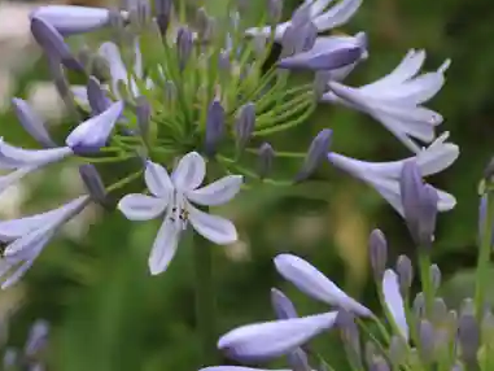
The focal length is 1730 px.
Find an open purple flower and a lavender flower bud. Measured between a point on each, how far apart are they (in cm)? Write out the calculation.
Open purple flower: at (182, 206), depth ~ 67.1 cm
Lavender flower bud: at (418, 205), depth ~ 63.5 cm
Gap across the image ~ 8.7 cm
Depth gap = 67.1 - 63.5 = 3.6 cm
Straight-line distance = sqrt(gap across the image**2 + depth gap**2) = sqrt(8.7**2 + 3.6**2) = 9.4 cm
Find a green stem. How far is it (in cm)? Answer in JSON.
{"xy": [205, 300], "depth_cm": 68.1}
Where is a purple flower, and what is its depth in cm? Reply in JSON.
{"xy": [397, 100], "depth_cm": 72.1}
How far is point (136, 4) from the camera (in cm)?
72.6
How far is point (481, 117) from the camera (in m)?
1.061
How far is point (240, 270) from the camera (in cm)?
103.6
